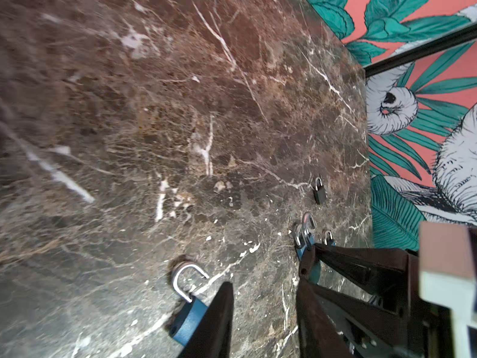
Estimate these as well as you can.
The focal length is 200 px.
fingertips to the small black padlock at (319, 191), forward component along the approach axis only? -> The small black padlock at (319, 191) is 0.30 m ahead.
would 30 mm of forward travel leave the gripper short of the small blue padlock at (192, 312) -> yes
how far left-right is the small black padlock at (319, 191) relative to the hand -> Approximately 0.12 m right.
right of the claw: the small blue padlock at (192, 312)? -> no
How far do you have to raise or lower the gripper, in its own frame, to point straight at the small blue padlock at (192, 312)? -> The up/down move of the end effector in its own frame that lines it up with the small blue padlock at (192, 312) is 0.12 m down.
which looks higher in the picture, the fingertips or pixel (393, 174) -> Pixel (393, 174) is higher in the picture.
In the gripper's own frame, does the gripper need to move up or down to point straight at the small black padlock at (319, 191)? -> In the gripper's frame, the vertical direction toward the small black padlock at (319, 191) is down.
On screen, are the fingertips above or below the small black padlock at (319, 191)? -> In the image, the fingertips are below the small black padlock at (319, 191).
